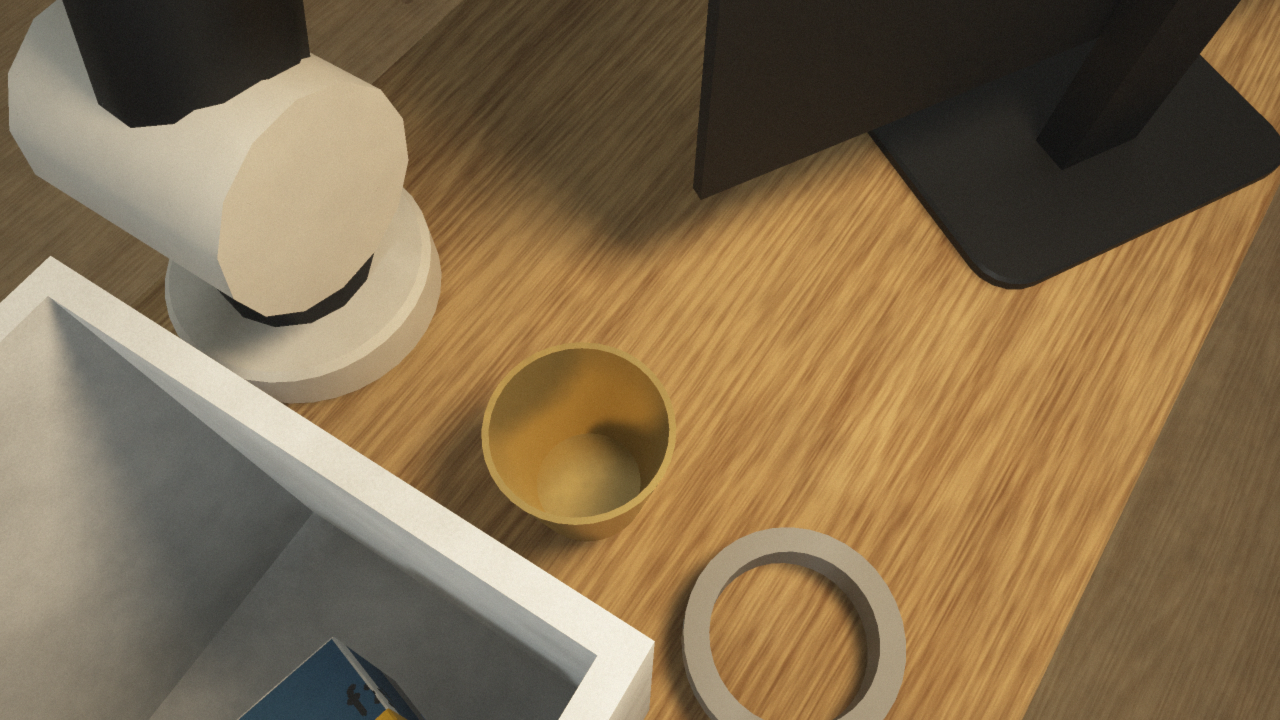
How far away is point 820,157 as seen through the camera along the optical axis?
536mm

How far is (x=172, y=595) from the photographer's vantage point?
36.6 cm

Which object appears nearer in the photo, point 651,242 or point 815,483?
point 815,483

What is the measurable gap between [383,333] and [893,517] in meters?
0.274

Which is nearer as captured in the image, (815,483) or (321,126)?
(321,126)

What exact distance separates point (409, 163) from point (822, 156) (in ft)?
0.827

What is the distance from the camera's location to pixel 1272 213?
1.628 metres

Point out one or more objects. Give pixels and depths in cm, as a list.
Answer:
- cup [579,438]: 45.4 cm

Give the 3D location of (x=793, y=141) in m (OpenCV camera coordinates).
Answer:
(0.071, -0.102, 0.409)

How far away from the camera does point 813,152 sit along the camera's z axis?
42.5 centimetres

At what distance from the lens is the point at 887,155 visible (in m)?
0.531

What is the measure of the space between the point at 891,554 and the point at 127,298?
1.542 m

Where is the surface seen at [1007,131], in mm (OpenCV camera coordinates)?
(222, -138, 532)

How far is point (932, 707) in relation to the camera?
0.401m

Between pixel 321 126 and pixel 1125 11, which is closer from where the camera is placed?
pixel 321 126

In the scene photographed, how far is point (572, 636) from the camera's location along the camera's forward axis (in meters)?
0.203

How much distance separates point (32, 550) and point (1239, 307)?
1.780 meters

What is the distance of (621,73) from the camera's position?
1.857 feet
